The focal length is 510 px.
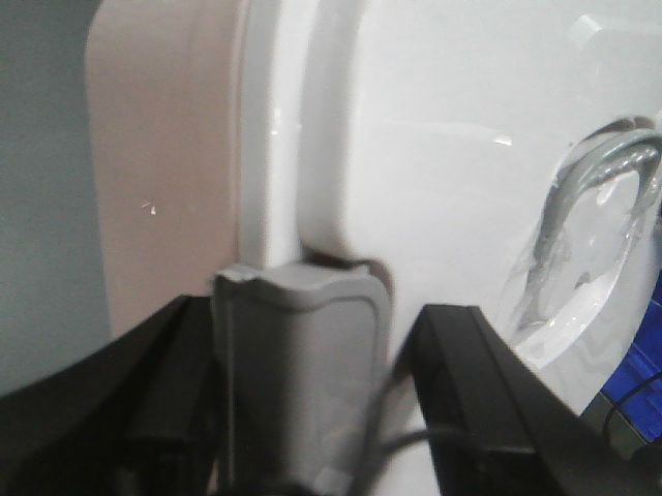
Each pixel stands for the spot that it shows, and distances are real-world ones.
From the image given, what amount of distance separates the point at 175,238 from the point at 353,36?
0.191ft

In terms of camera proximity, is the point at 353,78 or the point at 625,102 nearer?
the point at 353,78

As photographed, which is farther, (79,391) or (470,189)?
(470,189)

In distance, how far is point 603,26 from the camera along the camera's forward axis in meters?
0.135

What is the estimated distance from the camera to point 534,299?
0.182 meters

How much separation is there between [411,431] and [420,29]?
0.097 meters

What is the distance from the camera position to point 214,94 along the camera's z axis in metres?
0.091

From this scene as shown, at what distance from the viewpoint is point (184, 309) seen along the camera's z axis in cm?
10.3

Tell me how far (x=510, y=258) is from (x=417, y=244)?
0.051m

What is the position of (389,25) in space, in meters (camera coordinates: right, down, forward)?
(0.012, -0.034, 0.087)

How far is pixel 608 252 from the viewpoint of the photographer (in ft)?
0.726

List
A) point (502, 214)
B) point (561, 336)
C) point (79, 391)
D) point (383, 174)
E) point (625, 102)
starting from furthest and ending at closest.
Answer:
point (561, 336), point (625, 102), point (502, 214), point (383, 174), point (79, 391)

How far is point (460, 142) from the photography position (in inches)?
4.40

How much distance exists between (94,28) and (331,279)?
0.078 metres

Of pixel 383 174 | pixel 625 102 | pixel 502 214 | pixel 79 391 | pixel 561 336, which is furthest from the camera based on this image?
pixel 561 336

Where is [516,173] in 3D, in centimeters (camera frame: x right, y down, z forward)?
(5.0, -1.3, 13.1)

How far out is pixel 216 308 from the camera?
92 mm

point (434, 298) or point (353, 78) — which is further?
point (434, 298)

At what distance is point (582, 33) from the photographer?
0.423 ft

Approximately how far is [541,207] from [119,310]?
12.7 centimetres

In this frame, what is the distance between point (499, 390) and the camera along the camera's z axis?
82mm

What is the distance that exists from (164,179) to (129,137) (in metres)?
0.013

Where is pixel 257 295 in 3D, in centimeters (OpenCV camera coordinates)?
(-1.0, 1.2, 8.6)
